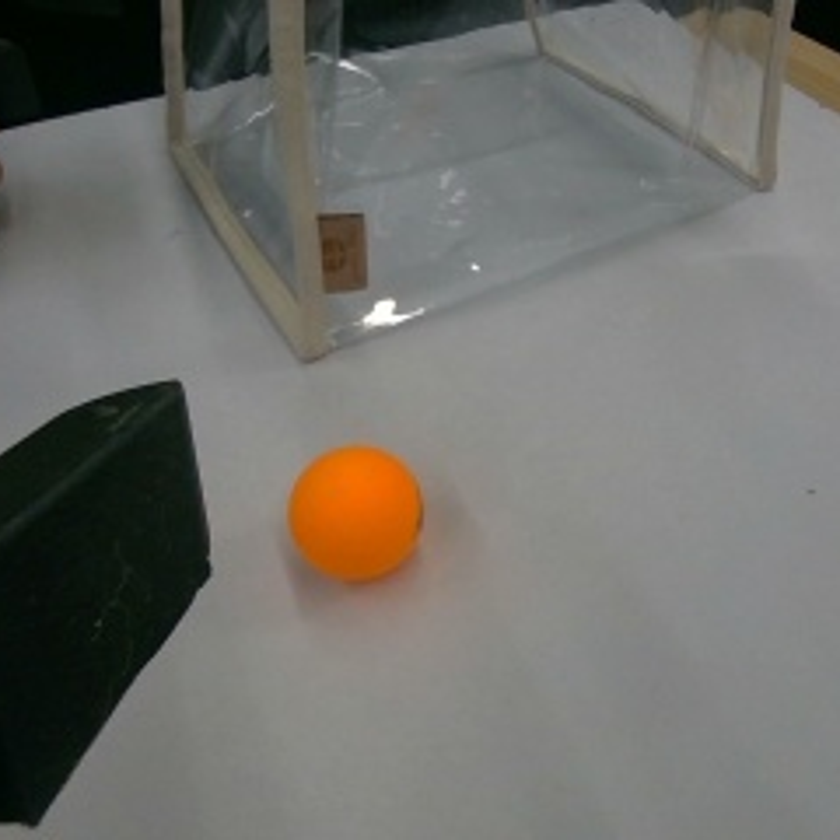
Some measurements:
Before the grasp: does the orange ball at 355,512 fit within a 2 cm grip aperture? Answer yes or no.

no

